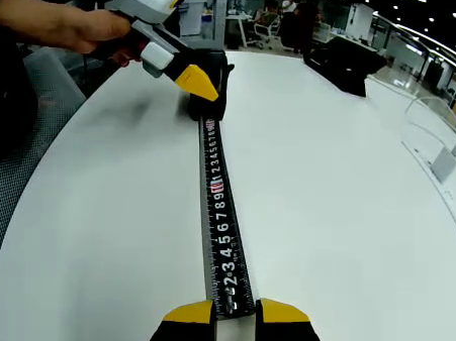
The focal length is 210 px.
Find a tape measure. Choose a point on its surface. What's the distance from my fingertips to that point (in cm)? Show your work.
Where the fingertips would meet: at (243, 291), depth: about 12.5 cm
Tape measure: at (233, 301), depth: about 11.2 cm
Ahead = object depth - fingertip depth = 11.2 - 12.5 = -1.3 cm
Right of the fingertips: about -0.6 cm
Down from the fingertips: about 0.0 cm
Straight-line distance = sqrt(ahead^2 + right^2 + down^2) = sqrt((-1.3)^2 + (-0.6)^2 + 0.0^2) = 1.4 cm
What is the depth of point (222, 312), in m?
0.108
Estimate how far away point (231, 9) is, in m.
3.276
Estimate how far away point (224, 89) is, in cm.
24.2
